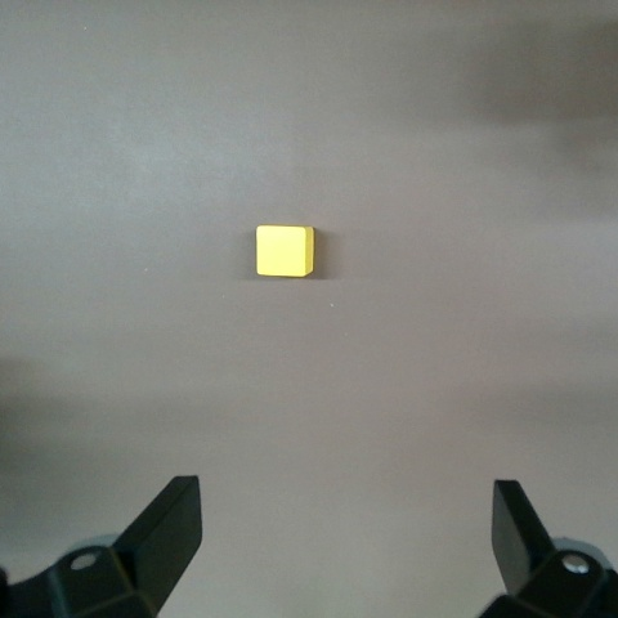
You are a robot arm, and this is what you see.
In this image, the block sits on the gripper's left.
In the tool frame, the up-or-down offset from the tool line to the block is 8.1 centimeters up.
